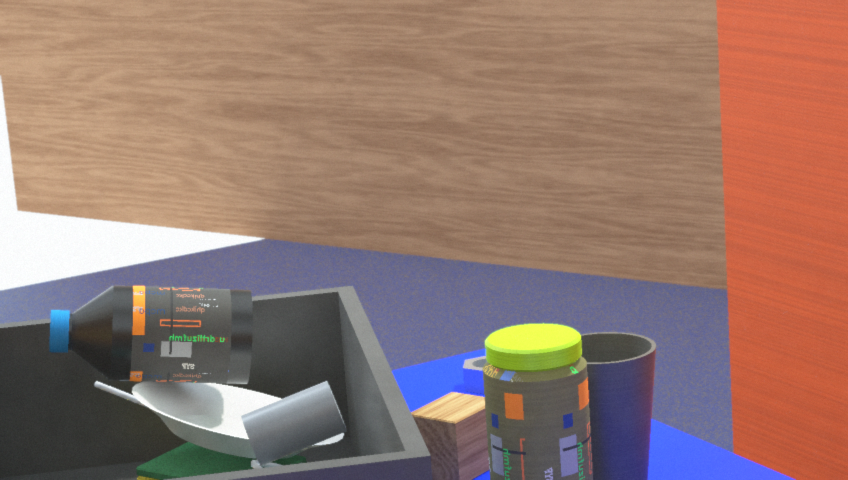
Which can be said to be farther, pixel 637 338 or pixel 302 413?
pixel 637 338

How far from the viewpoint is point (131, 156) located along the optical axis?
21.474 feet

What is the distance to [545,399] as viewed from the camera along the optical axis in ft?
4.213

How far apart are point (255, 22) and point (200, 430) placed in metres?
4.829

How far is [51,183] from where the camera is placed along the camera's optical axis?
681.0 cm

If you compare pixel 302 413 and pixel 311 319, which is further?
pixel 311 319

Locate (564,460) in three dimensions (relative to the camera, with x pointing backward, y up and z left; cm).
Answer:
(-129.7, -14.4, -9.1)

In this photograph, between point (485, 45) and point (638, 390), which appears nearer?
point (638, 390)

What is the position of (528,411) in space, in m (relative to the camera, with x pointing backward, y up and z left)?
(-1.286, -0.111, -0.067)

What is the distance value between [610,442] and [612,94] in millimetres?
4074

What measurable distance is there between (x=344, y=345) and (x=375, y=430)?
18.7 cm

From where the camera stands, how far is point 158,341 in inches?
54.92

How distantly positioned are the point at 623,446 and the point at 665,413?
3.043 meters

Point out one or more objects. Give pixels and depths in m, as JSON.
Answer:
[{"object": "bottle", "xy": [161, 334], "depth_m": 1.395}, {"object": "cylinder", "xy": [293, 423], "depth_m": 1.294}]

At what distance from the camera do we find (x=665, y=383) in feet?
14.993

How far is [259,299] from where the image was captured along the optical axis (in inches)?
59.54

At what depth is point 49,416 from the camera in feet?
4.944

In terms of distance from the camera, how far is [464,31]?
562.2 centimetres
